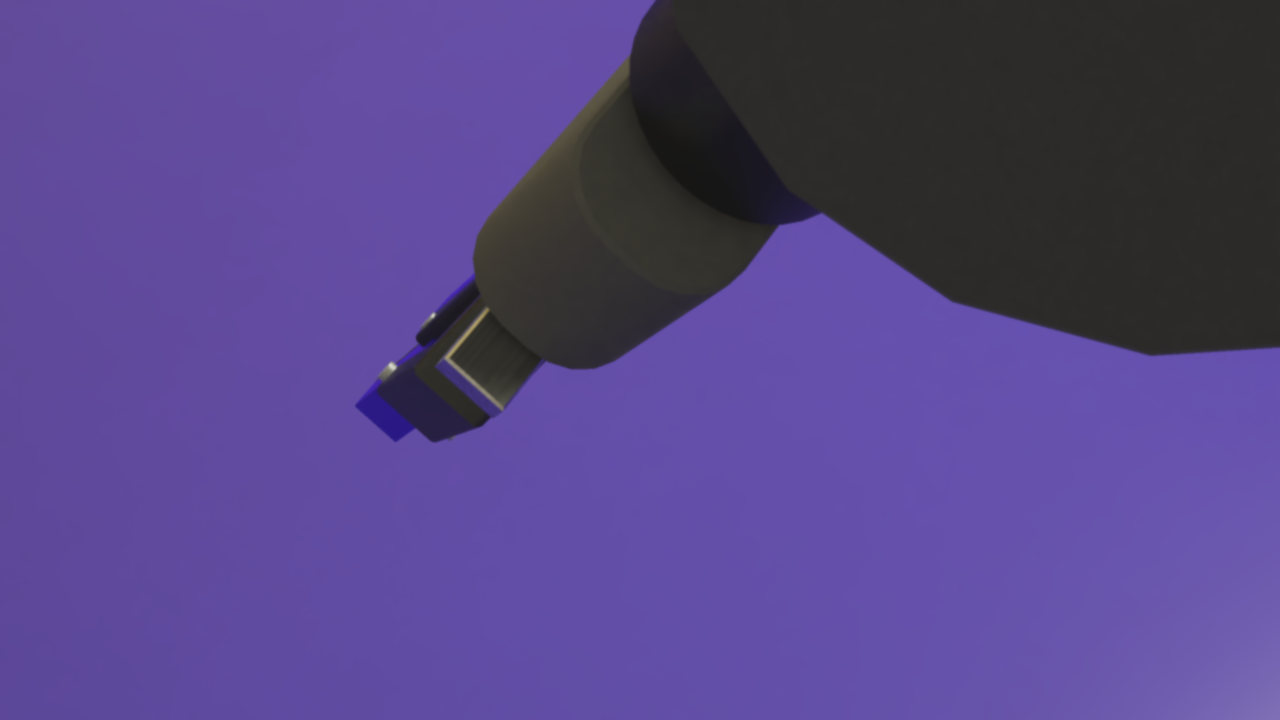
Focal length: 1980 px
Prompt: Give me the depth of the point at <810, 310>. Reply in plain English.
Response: That's 84.2 cm.

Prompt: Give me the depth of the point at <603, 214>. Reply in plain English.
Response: That's 31.5 cm.

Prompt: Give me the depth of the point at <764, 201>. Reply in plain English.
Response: That's 31.5 cm.

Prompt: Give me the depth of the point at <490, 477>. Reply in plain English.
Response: That's 76.9 cm.

